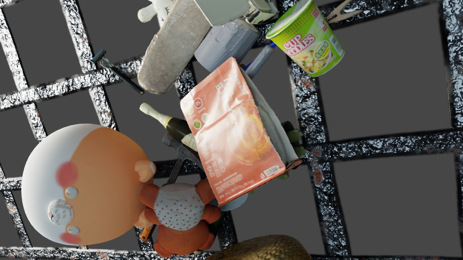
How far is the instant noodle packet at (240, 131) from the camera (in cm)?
59.7
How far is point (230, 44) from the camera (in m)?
0.574
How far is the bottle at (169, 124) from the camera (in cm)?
73.6
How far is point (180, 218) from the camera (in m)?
0.637
